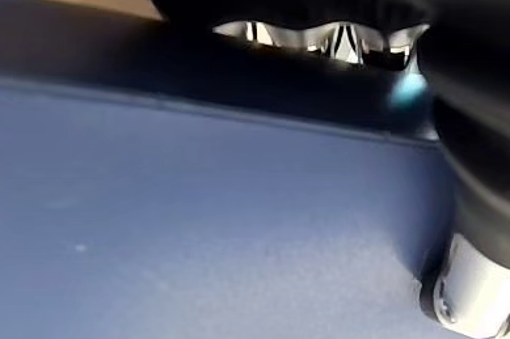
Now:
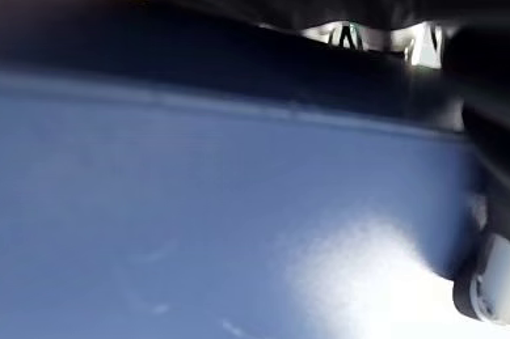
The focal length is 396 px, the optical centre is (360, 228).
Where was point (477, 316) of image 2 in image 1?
on the gripper
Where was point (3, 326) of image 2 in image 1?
out of view
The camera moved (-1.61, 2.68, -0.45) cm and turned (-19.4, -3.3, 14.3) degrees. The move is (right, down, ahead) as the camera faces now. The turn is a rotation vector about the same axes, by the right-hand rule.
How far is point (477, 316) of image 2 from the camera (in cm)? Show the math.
Same point in image 1: it moves with the camera, so can't triangulate
Depth ≈ 11.3 cm
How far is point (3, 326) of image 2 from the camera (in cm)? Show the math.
Same point in image 1: out of view, so can't triangulate
Depth ≈ 6.5 cm
